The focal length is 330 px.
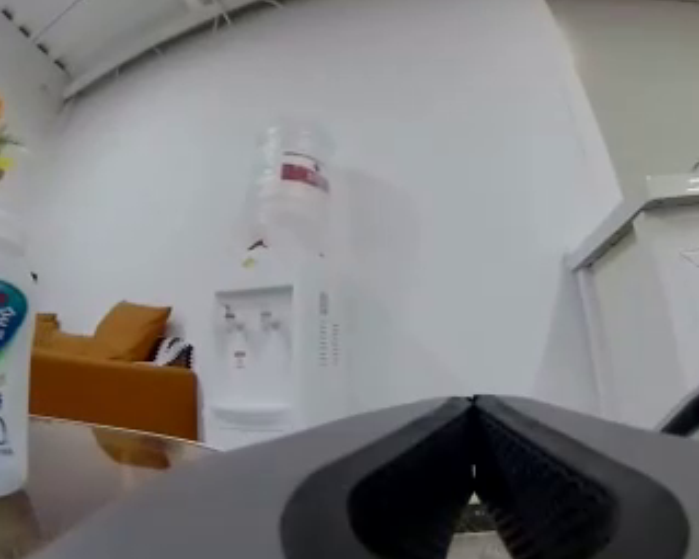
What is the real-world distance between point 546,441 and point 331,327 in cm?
94.9

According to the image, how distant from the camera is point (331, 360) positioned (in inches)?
38.55

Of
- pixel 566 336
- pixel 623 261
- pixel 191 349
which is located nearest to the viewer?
pixel 623 261

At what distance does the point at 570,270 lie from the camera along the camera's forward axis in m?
0.873

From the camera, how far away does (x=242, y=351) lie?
36.46 inches

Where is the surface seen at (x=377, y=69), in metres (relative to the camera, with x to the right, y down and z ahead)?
(0.079, -0.985, 1.394)

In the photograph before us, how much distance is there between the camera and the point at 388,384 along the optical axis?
1036 mm

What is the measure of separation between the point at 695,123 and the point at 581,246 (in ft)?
3.646

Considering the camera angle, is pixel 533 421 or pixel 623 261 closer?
pixel 533 421

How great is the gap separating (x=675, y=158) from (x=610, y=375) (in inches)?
41.09

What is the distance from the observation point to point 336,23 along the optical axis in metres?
1.628

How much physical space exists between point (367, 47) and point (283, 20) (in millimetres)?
793

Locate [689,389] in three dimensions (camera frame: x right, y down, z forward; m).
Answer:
(0.525, 0.212, 0.348)

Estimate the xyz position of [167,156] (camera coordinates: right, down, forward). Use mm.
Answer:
(-1055, -639, 1817)

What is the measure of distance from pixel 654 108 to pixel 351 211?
147.2cm

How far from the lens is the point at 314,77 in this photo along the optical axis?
1534mm

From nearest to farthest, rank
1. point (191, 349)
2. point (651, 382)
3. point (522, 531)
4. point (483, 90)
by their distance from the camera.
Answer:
point (522, 531) → point (651, 382) → point (483, 90) → point (191, 349)

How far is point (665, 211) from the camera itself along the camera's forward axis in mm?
406

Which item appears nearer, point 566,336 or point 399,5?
point 566,336

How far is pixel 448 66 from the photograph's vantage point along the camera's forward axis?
1.250 m

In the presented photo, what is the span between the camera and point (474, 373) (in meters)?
0.940

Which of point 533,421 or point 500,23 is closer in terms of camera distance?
point 533,421

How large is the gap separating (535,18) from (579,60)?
0.318m
